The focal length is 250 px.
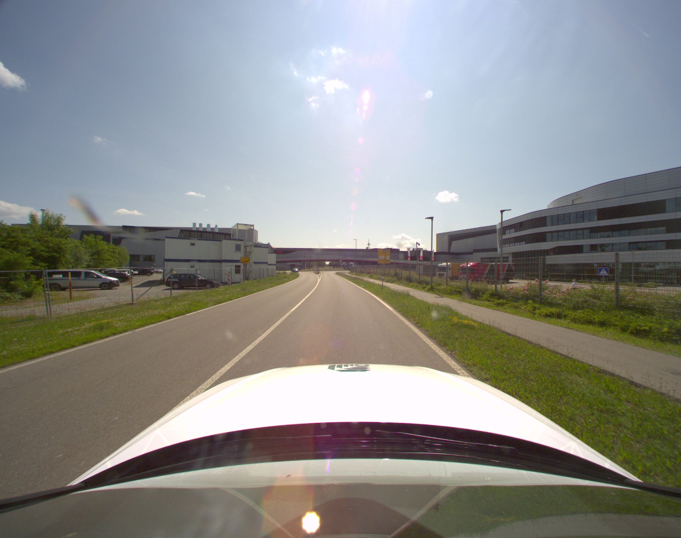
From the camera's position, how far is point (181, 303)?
36.0 feet

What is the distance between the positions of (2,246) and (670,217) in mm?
98345

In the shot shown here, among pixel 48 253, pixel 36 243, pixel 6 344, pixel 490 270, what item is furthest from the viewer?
pixel 48 253

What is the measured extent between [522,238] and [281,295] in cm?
8325

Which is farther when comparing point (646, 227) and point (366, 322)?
point (646, 227)

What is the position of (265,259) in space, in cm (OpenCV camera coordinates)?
(-1395, -132, 4439)

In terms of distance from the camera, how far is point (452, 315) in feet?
25.7

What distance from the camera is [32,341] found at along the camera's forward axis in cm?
531

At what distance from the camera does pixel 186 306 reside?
969 cm

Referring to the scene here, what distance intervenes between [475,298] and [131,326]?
14.6m

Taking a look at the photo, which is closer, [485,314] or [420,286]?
[485,314]

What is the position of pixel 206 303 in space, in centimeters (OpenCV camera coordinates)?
(-608, 154, 1117)

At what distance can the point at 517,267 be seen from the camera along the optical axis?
10.9 meters

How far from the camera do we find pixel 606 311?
7236 millimetres

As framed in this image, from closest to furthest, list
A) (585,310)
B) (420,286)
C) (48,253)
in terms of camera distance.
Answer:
1. (585,310)
2. (420,286)
3. (48,253)

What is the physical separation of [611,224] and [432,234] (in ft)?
218

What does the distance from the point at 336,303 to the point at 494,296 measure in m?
7.55

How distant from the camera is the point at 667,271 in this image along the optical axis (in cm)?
612

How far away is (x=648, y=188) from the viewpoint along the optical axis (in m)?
53.8

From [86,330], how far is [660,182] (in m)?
87.2

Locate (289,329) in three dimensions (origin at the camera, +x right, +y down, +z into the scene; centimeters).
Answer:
(-146, 158, 665)

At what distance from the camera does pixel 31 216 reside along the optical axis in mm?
26300

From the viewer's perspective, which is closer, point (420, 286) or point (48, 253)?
point (420, 286)
